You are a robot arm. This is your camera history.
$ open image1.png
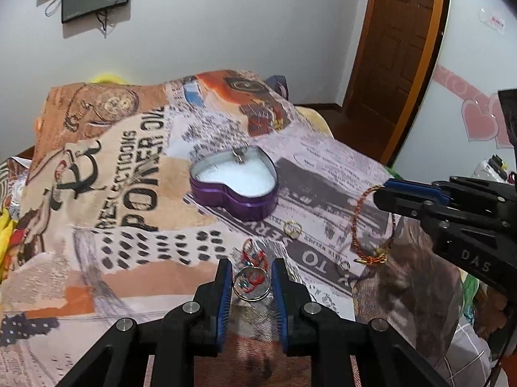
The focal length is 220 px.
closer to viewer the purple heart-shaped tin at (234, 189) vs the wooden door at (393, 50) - the purple heart-shaped tin
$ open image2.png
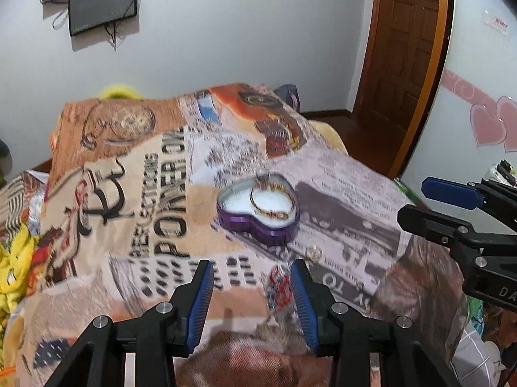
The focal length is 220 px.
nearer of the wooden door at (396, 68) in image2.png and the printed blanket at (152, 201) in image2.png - the printed blanket
